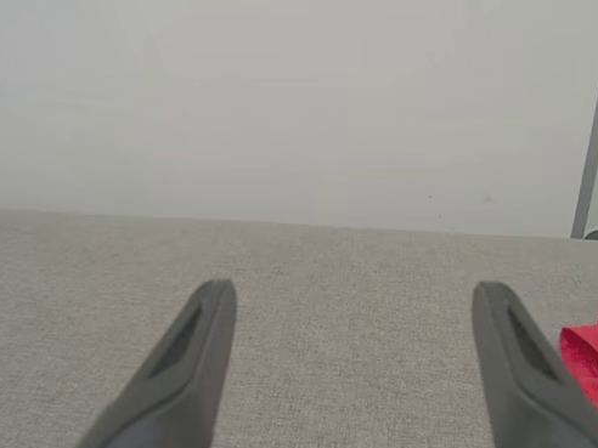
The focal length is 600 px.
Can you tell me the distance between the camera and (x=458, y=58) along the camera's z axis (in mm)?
604

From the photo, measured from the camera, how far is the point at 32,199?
774mm

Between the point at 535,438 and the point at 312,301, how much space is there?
29.0cm

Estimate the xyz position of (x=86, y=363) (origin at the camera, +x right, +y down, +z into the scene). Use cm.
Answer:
(-11.0, 7.3, 32.0)

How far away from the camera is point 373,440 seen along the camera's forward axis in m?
0.265

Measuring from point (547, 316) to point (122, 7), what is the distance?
52.9 cm

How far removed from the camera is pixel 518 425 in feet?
0.267

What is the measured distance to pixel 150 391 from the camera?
81mm

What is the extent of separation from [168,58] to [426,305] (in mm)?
434

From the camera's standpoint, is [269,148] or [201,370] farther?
[269,148]

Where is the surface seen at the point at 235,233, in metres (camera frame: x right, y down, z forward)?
(-0.049, 0.008, 0.476)

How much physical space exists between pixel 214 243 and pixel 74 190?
0.370 meters

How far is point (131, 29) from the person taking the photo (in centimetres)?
65.6

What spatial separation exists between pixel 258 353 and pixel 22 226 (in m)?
0.279

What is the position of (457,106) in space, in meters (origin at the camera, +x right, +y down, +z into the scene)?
(0.167, -0.124, 0.624)

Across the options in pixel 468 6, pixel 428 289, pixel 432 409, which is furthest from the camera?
pixel 468 6

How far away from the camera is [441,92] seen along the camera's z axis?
2.038ft

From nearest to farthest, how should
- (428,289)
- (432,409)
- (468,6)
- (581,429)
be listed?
(581,429) < (432,409) < (428,289) < (468,6)

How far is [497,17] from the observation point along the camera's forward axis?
58.0 cm

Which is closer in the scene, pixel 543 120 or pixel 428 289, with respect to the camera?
pixel 428 289

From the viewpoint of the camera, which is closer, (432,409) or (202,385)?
(202,385)

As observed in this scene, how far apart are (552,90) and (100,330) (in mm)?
491

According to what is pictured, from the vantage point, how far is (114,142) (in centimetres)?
71.7
